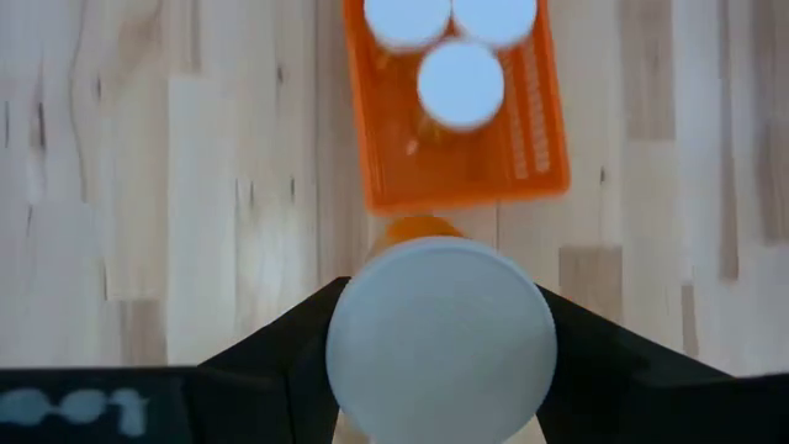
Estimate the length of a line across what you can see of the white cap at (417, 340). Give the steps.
Real span ≈ 4.4 cm
Edge pixels: (328, 340), (555, 340)
Apparent span = 555 − 328 = 227 px
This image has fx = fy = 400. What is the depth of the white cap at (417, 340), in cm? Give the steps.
Depth = focal length × real span ÷ apparent span = 400 × 4.4 ÷ 227 = 7.8 cm
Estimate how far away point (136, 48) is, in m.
0.263
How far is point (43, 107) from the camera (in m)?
0.257
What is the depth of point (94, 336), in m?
0.255
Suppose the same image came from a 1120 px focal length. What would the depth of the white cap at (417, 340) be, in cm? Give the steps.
Depth = focal length × real span ÷ apparent span = 1120 × 4.4 ÷ 227 = 21.7 cm
